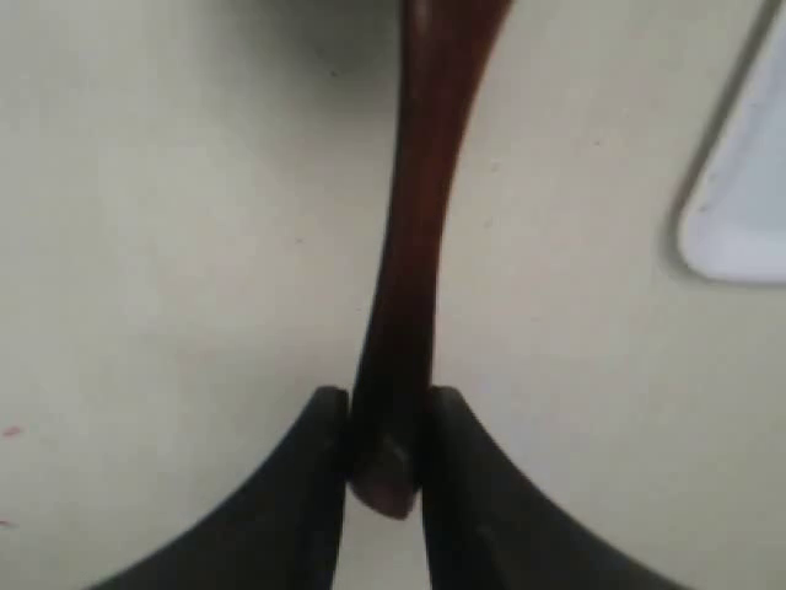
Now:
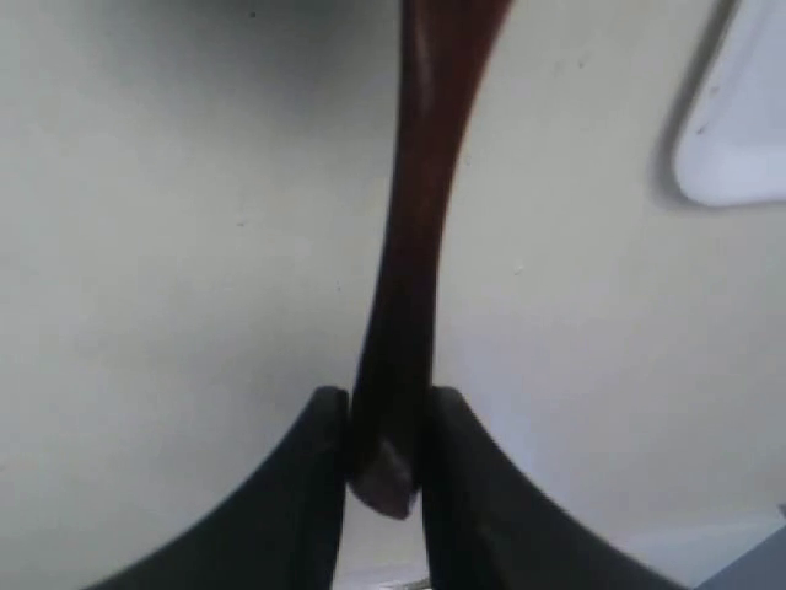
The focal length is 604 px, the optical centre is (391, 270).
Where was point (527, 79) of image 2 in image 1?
[552, 150]
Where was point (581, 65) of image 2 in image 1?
[599, 144]
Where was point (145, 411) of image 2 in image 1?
[190, 407]
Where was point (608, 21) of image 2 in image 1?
[623, 110]
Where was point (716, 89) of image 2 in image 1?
[716, 175]
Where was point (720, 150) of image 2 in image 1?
[722, 229]
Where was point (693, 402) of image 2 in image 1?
[700, 475]
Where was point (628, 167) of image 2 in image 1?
[638, 236]
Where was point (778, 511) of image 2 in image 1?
out of view
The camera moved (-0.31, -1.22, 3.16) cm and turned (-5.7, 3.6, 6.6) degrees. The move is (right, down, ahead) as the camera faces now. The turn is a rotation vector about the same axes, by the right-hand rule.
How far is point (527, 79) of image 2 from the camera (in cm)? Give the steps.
Same point in image 1: (552, 150)
Lens distortion: small
With the camera's turn undone = (552, 150) rotated by (5.7, -3.6, -6.6) degrees = (497, 72)
Parallax in x = 497 - 527 = -30 px
Pixels from centre = 497 - 391 = 106 px
Depth = (focal length * move right - pixels from centre * move ahead) / parallax = (604 * (-0.31) - 106 * 3.16) / (-30) = (-187.24 - 334.96) / (-30) = -522.2 / (-30) = 17.4 cm
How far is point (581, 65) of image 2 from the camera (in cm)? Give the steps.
Same point in image 1: (599, 144)
Lens distortion: small
With the camera's turn undone = (599, 144) rotated by (5.7, -3.6, -6.6) degrees = (543, 61)
Parallax in x = 543 - 581 = -38 px
Pixels from centre = 543 - 391 = 152 px
Depth = (focal length * move right - pixels from centre * move ahead) / parallax = (604 * (-0.31) - 152 * 3.16) / (-38) = (-187.24 - 480.32) / (-38) = -667.56 / (-38) = 17.6 cm
